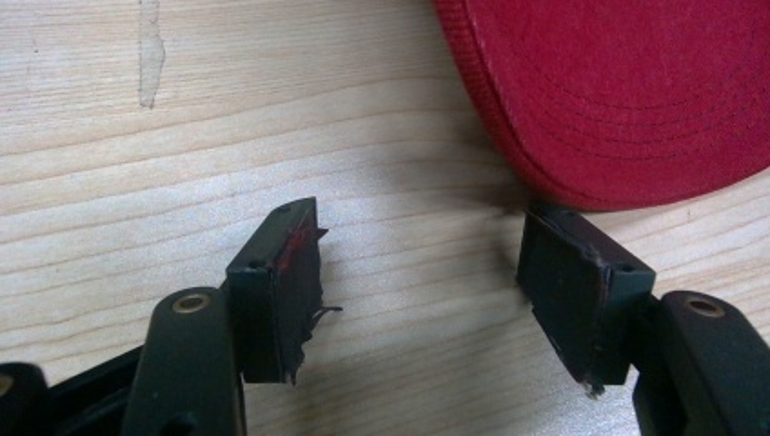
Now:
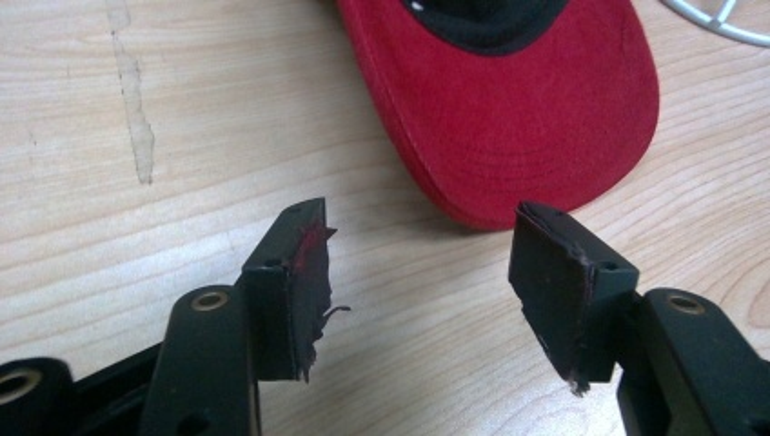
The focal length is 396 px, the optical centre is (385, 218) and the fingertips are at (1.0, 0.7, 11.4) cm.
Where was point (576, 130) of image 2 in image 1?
[716, 85]
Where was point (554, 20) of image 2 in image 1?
out of view
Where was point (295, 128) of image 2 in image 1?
[332, 56]
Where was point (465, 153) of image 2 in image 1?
[554, 93]
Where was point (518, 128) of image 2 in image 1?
[633, 72]
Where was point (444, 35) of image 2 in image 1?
out of view
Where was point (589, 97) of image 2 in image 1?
[743, 38]
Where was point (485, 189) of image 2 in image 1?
[578, 150]
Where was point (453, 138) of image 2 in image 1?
[538, 68]
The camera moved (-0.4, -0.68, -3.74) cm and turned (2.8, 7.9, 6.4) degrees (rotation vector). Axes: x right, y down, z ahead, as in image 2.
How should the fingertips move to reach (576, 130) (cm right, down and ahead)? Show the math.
Match in image 1: (716, 85)
Lens distortion: small
With the camera's turn undone = (716, 85) rotated by (-2.8, -7.9, -6.4) degrees = (615, 88)
Disparity in y = 88 - 130 = -42 px
Pixels from centre = 88 - 218 = -130 px
Depth = (focal length * move down - pixels from centre * move ahead) / disparity = (396 * (-0.68) - (-130) * (-3.74)) / (-42) = (-269.28 - 486.2) / (-42) = -755.48 / (-42) = 18.0 cm
Right of the camera = (x - centre x) * depth / focal length = (576 - 385) * 18.0 / 396 = 8.7 cm
Down from the camera = (y - centre y) * depth / focal length = (130 - 218) * 18.0 / 396 = -4.0 cm
Offset = (right, down, depth) - fingertips = (8.7, -4.0, 18.0) - (1.0, 0.7, 11.4) = (7.7, -4.7, 6.6) cm
Between the fingers? no
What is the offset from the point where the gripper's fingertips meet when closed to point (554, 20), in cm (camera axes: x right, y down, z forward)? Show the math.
Match in image 1: out of view, so can't triangulate
Estimated depth ≈ 19.0 cm
Right of the camera = (x - centre x) * depth / focal length = (554 - 385) * 19.0 / 396 = 8.1 cm
Down from the camera = (y - centre y) * depth / focal length = (20 - 218) * 19.0 / 396 = -9.5 cm
Offset = (right, down, depth) - fingertips = (8.1, -9.5, 19.0) - (1.0, 0.7, 11.4) = (7.1, -10.2, 7.6) cm
Between the fingers? no
